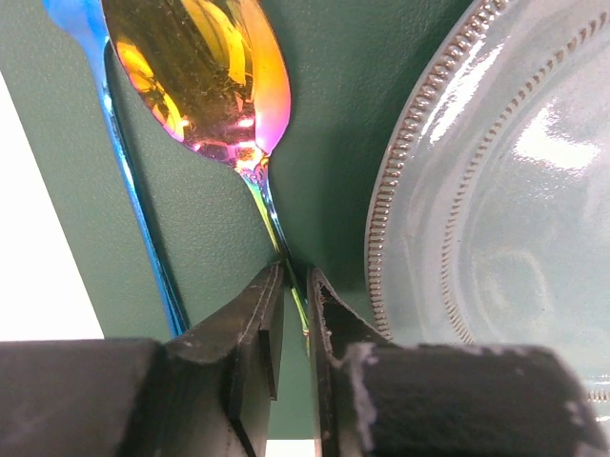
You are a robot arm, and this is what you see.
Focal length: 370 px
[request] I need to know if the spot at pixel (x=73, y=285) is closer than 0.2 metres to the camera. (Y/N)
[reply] Y.
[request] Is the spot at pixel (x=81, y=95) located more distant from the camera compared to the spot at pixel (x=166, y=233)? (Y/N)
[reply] N.
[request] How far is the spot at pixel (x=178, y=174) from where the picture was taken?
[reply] 0.130 metres.
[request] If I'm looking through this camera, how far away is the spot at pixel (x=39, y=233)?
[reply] 0.143 metres.
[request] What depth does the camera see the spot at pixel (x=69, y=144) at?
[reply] 0.126 metres.
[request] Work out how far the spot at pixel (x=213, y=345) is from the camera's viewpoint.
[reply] 0.071 metres.
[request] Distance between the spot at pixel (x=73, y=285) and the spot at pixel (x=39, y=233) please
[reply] 0.025 metres.
